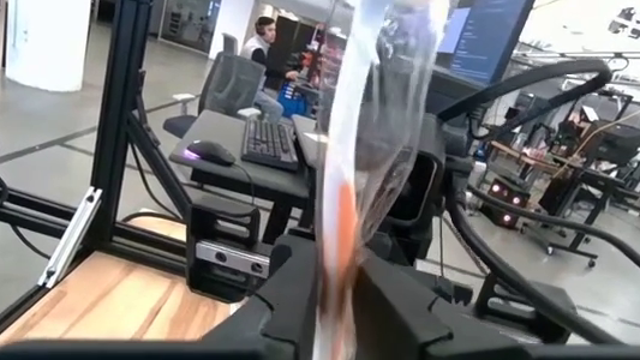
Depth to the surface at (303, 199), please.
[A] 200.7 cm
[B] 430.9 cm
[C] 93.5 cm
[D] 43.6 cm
C
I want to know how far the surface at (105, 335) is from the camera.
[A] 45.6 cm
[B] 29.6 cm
A
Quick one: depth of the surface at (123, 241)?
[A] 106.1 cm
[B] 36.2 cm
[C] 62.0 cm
C
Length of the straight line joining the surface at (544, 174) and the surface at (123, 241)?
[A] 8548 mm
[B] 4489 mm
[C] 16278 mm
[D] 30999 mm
B
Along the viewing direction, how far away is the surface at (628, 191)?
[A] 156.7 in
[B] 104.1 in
A
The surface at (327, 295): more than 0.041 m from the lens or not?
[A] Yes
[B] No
A
